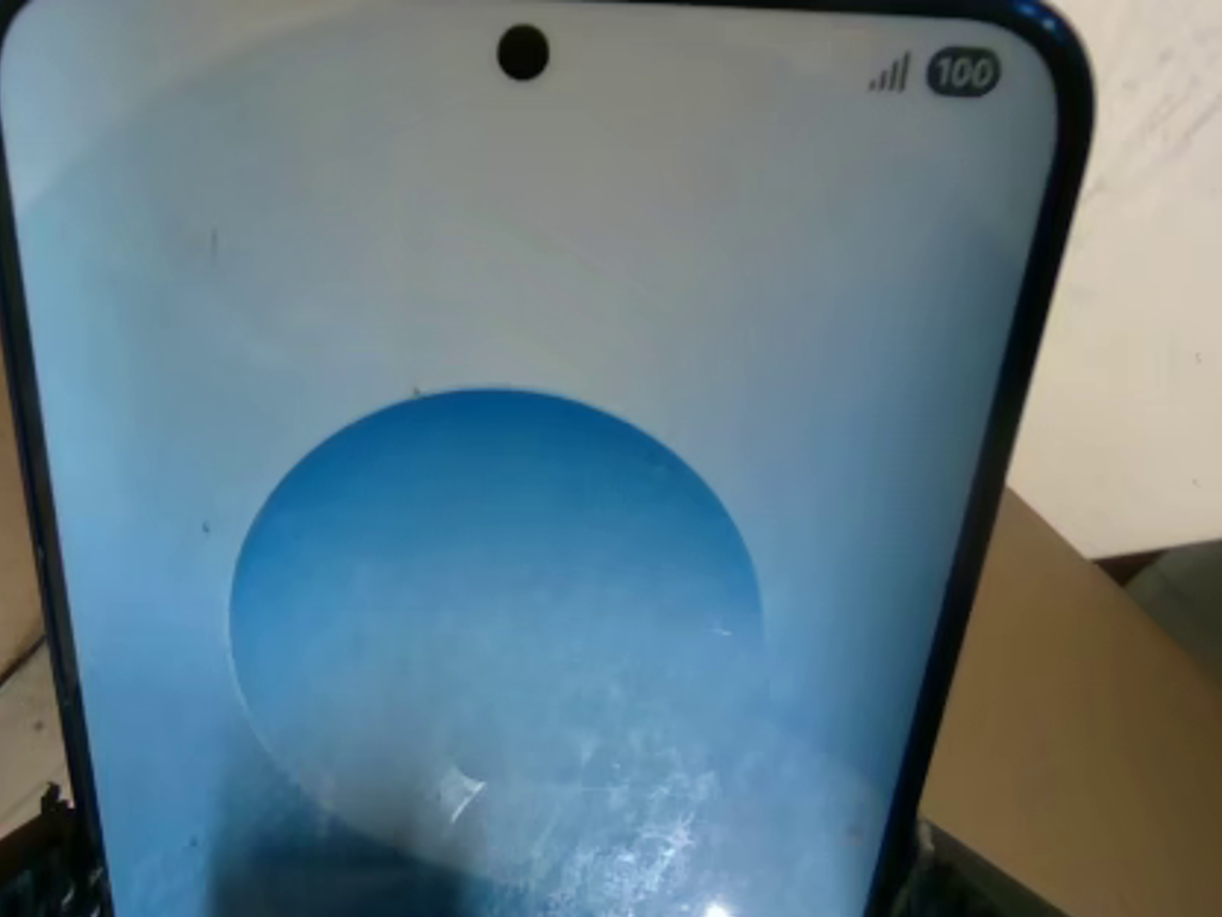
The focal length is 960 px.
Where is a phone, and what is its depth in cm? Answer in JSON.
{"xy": [524, 298], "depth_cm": 7.1}
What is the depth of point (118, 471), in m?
0.076
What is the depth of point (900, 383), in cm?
7.1
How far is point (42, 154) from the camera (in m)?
0.067
